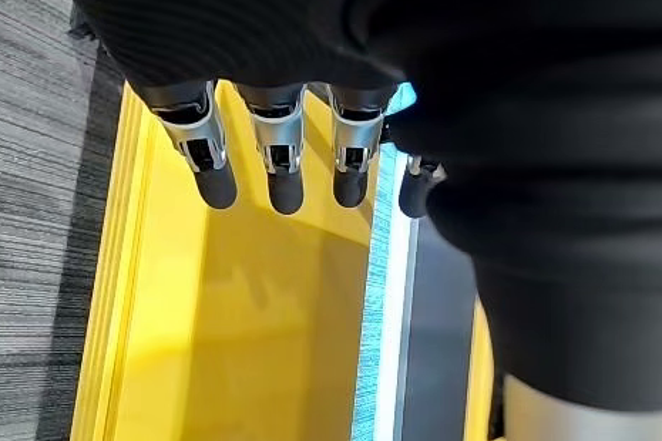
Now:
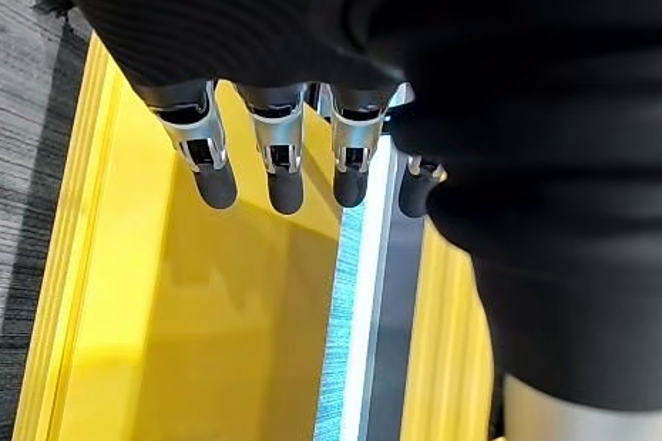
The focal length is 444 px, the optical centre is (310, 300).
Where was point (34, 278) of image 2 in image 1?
[79, 296]
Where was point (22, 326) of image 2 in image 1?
[69, 343]
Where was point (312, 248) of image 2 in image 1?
[343, 254]
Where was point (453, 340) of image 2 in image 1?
hidden
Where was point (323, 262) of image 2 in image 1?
[355, 267]
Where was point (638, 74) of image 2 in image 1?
on the gripper
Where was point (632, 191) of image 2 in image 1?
on the gripper
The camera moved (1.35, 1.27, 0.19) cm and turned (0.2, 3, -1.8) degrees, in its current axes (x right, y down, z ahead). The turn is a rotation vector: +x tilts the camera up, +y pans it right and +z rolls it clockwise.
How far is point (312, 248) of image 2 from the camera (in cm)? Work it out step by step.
In image 1: (343, 254)
Lens distortion: small
With the camera's turn undone = (343, 254) rotated by (-0.2, -3, 1.8) degrees = (321, 256)
Disparity in x = 321 − 312 = 9 px, too small to triangulate
Estimated depth ≈ 63.3 cm
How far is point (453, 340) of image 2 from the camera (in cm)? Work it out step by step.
In image 1: hidden, so can't triangulate
Estimated depth ≈ 16.7 cm
